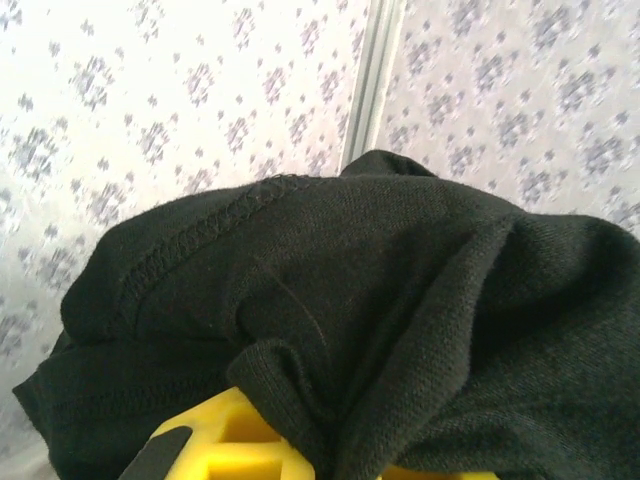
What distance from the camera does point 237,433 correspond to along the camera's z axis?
67 mm

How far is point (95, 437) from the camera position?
0.308 ft

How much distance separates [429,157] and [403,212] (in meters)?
0.610

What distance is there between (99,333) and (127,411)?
0.065 ft

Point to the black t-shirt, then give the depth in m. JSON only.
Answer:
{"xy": [330, 290], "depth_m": 0.069}

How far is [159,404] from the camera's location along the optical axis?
9.2 centimetres

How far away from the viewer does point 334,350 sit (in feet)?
0.220

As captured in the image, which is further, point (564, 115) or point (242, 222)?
point (564, 115)

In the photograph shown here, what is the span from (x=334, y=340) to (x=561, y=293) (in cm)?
3.7

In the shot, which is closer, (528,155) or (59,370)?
(59,370)

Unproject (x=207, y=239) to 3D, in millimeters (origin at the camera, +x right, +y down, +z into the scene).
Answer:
(-24, 0, 79)

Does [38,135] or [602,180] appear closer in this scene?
[38,135]

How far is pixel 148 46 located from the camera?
399mm

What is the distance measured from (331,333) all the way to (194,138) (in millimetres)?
468

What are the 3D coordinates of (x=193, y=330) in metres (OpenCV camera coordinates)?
(-0.029, 0.020, 0.085)

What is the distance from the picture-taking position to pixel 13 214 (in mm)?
373

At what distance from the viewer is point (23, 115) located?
0.347 metres

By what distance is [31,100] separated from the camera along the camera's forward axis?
13.64 inches
